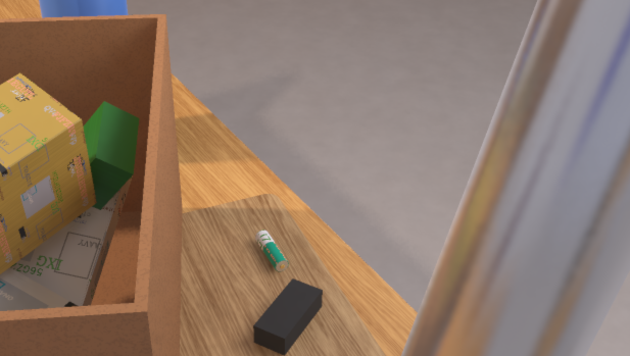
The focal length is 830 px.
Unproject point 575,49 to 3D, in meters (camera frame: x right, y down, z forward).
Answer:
(0.085, -0.042, 0.274)

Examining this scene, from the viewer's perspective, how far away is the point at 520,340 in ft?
1.042

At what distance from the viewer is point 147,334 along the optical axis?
0.452m

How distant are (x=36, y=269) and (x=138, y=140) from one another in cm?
22.6

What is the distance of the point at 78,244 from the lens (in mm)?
631

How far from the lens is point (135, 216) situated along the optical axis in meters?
0.857

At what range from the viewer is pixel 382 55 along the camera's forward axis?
2753 mm

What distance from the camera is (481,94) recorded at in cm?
255.6

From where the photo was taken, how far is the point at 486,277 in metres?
0.316

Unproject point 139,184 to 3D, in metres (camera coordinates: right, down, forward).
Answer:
(-0.179, 0.006, 0.845)

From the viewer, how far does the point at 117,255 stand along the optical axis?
0.807 meters

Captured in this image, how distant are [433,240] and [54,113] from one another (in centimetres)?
150.3

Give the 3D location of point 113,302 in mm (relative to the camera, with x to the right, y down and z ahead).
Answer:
(-183, 113, 754)

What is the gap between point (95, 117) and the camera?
0.648m
